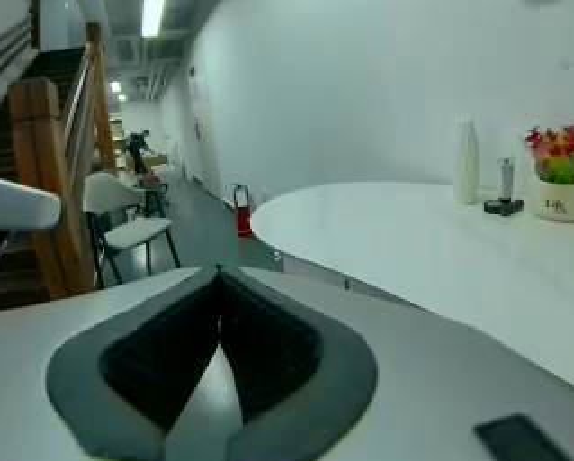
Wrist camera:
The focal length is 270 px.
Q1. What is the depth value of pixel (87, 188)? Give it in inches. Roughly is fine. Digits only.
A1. 55

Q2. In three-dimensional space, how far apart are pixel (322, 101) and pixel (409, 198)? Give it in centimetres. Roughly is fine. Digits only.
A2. 69

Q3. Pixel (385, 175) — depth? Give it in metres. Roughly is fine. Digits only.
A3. 1.05

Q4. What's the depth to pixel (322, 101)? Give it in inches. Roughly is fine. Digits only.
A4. 48

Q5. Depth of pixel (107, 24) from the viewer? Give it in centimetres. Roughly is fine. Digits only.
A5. 206

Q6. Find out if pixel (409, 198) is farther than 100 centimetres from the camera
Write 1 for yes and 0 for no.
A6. 0

